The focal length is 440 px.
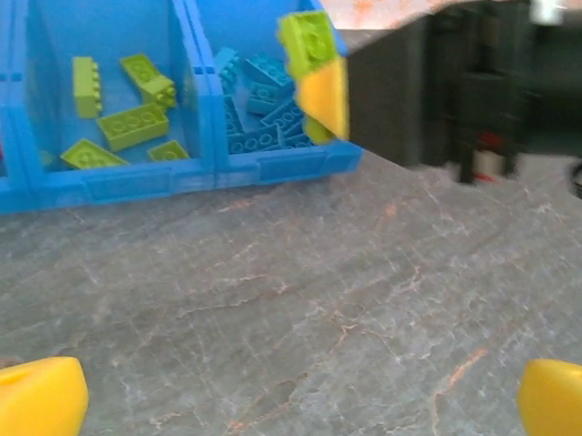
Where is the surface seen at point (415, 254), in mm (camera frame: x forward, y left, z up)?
(454, -130, -38)

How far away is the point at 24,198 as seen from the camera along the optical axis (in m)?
0.362

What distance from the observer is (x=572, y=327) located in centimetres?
43.8

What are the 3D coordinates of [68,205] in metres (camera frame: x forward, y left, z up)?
(0.387, 0.197, 0.011)

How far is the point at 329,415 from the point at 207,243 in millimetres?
187

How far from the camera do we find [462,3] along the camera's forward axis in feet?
0.509

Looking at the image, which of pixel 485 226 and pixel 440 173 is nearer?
pixel 485 226

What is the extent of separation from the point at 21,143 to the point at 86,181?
54 mm

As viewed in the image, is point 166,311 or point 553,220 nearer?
point 166,311

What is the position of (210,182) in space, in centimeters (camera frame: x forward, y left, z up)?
(41.7, 7.7, 3.4)

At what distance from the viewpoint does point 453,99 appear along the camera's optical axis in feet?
0.550

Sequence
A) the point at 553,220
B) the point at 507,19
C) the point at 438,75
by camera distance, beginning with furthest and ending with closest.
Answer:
the point at 553,220 → the point at 438,75 → the point at 507,19

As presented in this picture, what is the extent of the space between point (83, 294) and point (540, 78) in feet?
1.178

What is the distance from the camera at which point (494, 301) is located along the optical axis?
439 mm

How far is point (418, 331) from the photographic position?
1.328 feet

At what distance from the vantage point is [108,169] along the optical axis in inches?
14.81

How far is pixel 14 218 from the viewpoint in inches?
15.61

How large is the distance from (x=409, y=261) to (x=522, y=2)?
0.334 m

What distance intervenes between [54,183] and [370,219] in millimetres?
303

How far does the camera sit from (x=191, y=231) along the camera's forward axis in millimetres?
422

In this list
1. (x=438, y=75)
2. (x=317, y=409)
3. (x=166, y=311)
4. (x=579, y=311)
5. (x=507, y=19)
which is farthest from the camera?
(x=579, y=311)

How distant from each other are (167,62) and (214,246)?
0.268 meters

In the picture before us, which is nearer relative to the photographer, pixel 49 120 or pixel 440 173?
pixel 49 120
